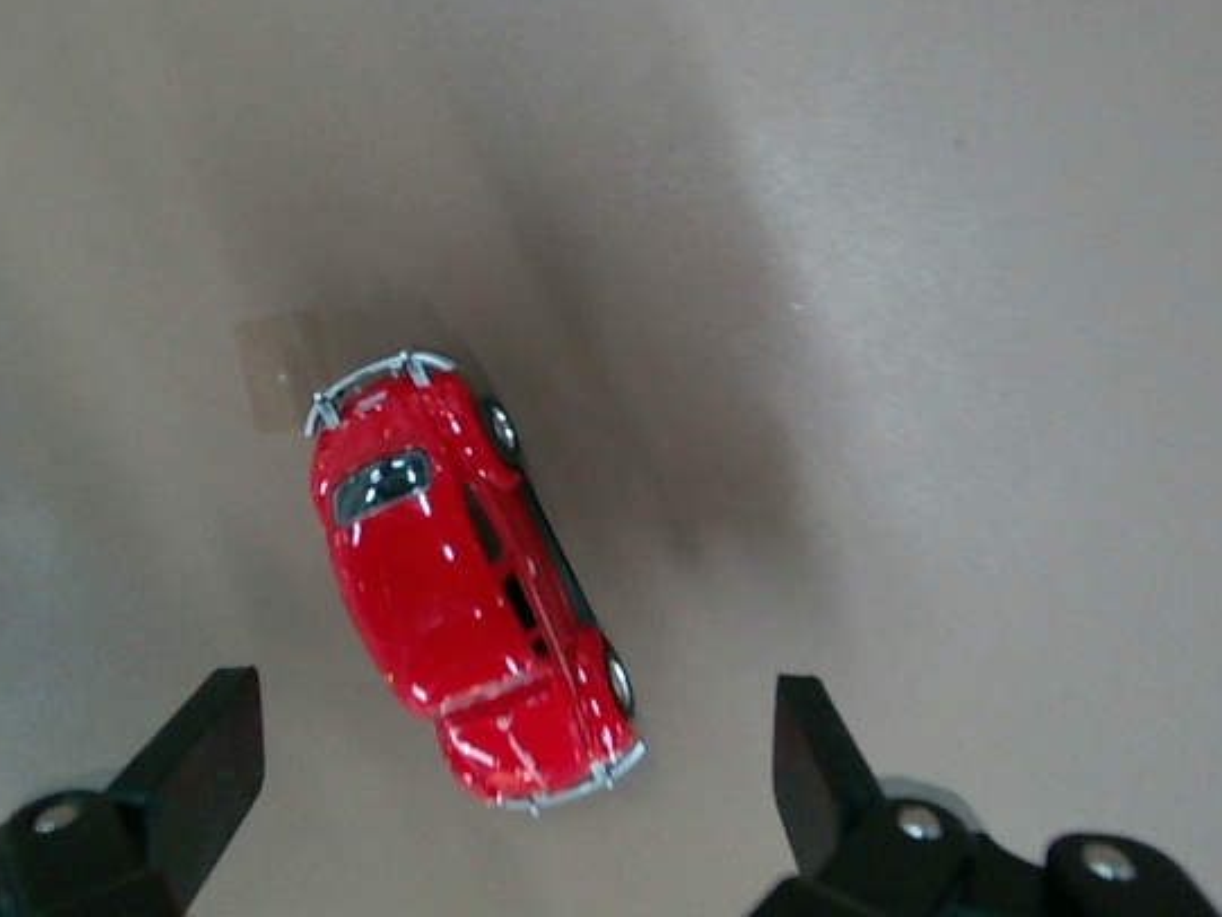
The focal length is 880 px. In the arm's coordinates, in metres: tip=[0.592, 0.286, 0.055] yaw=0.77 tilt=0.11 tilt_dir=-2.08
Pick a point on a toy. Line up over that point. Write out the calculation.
Toy: at (466, 599)
Where the gripper would land: (540, 653)
Gap right in the image ≈ -0.014 m
Gap up in the image ≈ 0.013 m
Image right, in the arm's axes = (cos(yaw), sin(yaw)) = (cos(0.77), sin(0.77)) = (0.718, 0.696)
Image up, in the arm's axes = (-sin(yaw), cos(yaw)) = (-0.696, 0.718)
Move = gap right · image right + gap up · image up = -0.014 · (0.718, 0.696) + 0.013 · (-0.696, 0.718) = (-0.019, 0.000) m
Target = tip + move = (0.592, 0.286) + (-0.019, 0.000) = (0.573, 0.286) m
Distance to move = √((-0.019)² + 0.000²) = 0.019 m
Lined up to begin with (within 0.02 m)? 0.019 < 0.02, so yes
